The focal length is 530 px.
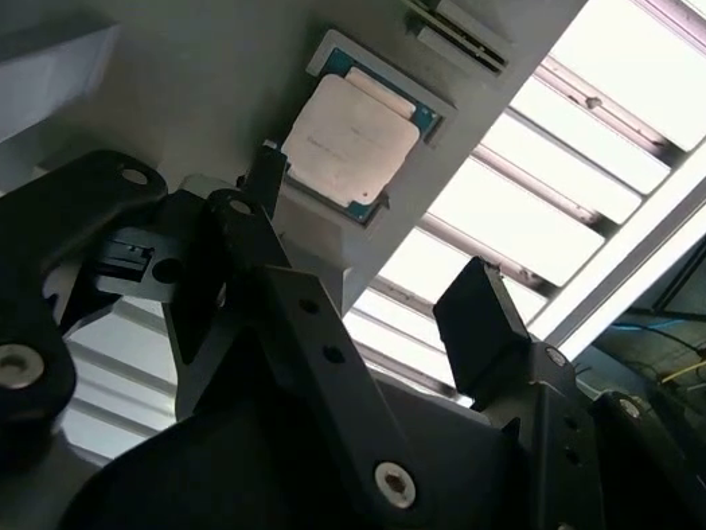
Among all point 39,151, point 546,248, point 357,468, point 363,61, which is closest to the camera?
point 357,468

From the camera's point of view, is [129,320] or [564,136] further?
[129,320]

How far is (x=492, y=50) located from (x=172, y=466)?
6.57 inches

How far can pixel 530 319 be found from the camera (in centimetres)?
27.1

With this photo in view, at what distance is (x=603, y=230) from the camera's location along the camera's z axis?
248 millimetres

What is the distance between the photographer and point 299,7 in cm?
19.1

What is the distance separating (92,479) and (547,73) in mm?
211

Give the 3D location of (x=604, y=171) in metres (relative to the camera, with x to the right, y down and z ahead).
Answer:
(0.110, -0.041, 0.233)

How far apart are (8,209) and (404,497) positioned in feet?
0.232

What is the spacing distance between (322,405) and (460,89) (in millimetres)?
168

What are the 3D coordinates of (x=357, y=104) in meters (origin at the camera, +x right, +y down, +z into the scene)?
(0.001, -0.059, 0.195)

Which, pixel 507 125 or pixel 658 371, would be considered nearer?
pixel 507 125

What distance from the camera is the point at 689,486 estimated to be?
95mm

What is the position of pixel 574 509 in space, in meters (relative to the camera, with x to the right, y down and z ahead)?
(0.030, 0.033, 0.074)

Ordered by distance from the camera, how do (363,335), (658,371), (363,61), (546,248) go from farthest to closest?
(658,371), (363,335), (546,248), (363,61)

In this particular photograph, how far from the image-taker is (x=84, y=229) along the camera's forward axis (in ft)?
0.274

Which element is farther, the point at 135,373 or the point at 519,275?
the point at 135,373

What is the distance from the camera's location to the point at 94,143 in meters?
0.217

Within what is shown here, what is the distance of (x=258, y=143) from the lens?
218 mm

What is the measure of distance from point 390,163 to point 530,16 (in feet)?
0.240

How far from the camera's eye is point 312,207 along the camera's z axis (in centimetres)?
21.9

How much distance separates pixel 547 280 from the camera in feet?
0.855

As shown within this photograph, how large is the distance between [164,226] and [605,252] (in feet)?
0.711
